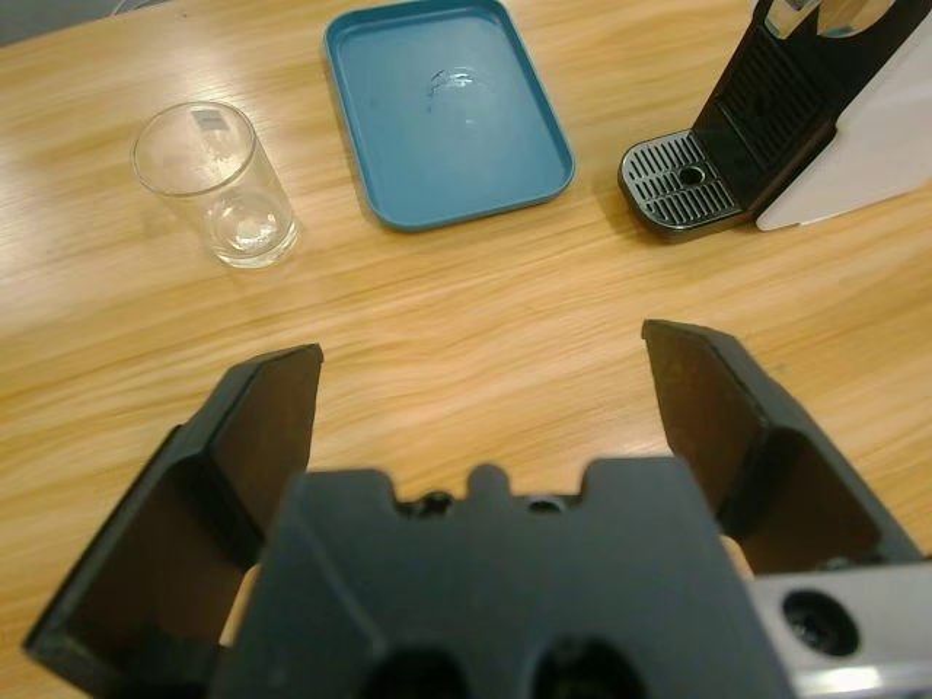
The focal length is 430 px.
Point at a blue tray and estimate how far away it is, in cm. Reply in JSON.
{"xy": [444, 109], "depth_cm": 36.9}
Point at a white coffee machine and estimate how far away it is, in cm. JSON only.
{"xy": [874, 131], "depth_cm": 25.0}
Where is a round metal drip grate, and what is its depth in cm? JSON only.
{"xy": [685, 181], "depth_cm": 34.0}
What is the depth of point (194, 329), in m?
0.306
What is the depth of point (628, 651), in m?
0.040
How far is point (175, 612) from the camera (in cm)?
6.8
